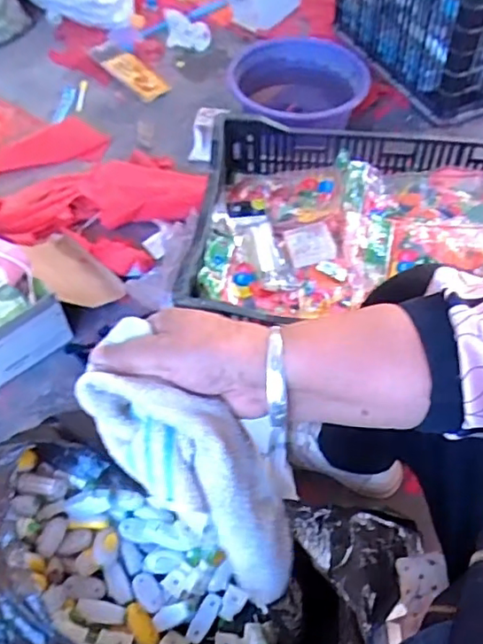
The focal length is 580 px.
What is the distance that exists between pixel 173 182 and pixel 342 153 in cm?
38.4

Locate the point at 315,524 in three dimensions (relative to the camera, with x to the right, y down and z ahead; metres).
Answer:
(0.085, 0.233, 0.633)

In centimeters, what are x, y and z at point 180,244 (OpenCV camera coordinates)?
(-11.1, -13.9, 110.0)

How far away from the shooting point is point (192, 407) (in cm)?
34.6

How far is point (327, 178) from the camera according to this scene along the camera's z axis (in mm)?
965

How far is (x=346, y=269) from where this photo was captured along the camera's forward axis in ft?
2.683

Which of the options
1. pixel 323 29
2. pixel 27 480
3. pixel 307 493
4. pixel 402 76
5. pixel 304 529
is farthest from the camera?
pixel 323 29

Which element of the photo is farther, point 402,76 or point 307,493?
point 402,76

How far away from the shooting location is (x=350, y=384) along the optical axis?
0.342 meters

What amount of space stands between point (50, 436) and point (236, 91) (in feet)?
2.702

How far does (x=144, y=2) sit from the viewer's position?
5.870ft

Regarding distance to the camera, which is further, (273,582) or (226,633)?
(226,633)

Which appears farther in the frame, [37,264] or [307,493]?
[37,264]

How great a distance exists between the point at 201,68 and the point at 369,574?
133.2cm

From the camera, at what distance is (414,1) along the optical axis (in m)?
1.294

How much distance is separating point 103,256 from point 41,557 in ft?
1.822

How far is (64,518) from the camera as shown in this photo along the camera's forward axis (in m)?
0.754

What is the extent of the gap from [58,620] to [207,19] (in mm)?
1567

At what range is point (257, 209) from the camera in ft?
2.952

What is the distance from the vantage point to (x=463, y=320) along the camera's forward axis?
1.097 ft

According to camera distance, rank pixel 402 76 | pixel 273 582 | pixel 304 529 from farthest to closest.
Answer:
pixel 402 76
pixel 304 529
pixel 273 582

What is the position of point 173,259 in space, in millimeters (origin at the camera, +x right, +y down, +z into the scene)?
(-124, -110, 1100)

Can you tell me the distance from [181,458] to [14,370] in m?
0.687
